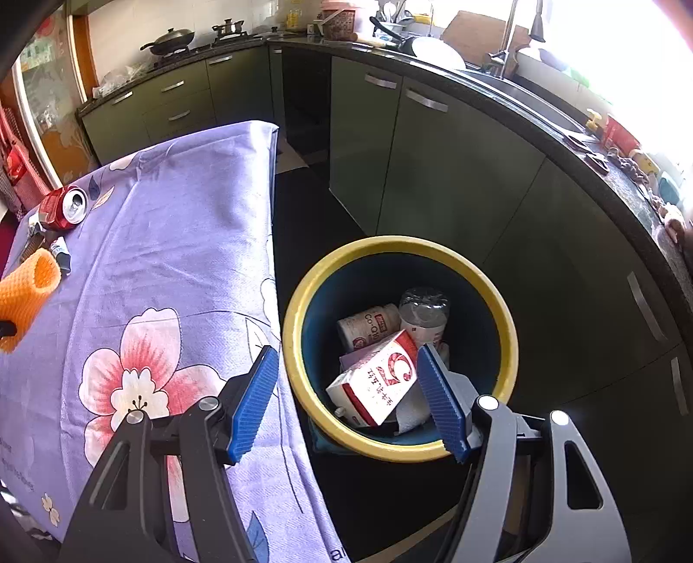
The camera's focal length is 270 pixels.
Please determine whether the spot at (383, 90) is closer to the camera than the spot at (359, 439). (Y/N)
N
Depth estimate for the yellow-rimmed bin near (299, 312), please. Report lengths in centimeters.
23.8 centimetres
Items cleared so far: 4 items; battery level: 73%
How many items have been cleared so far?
So far, 4 items have been cleared.
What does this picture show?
A gripper with blue pads is open in a kitchen, in front of a round bin with rubbish in it and a table covered with a purple flowered cloth.
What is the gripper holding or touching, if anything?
Nothing, it looks empty.
which is deeper the spot at (228, 294) or the red-and-white carton near (377, 380)
the red-and-white carton near (377, 380)
